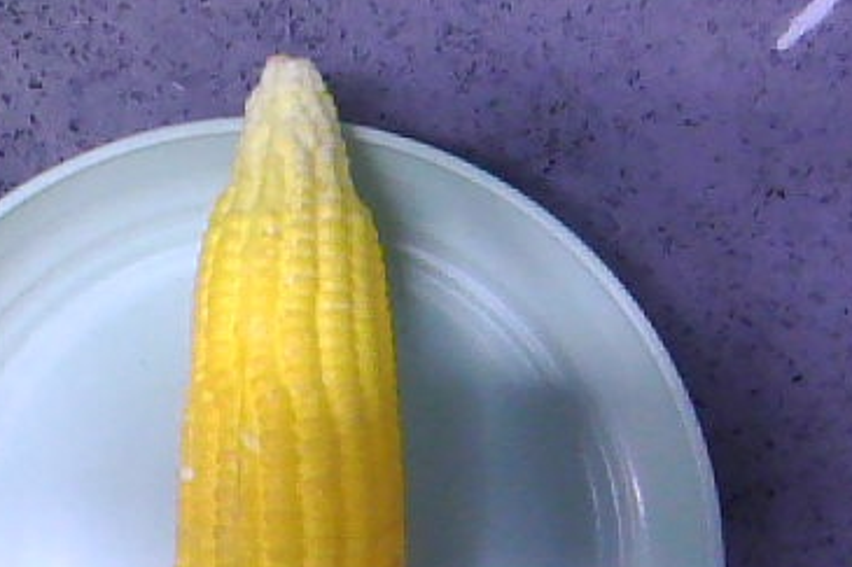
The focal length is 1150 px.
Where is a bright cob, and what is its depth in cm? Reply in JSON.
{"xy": [283, 353], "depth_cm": 22.5}
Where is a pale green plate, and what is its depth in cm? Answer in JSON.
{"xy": [538, 493], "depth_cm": 26.8}
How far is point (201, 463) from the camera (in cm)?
23.1
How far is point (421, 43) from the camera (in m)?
0.284
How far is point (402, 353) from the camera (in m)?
0.269
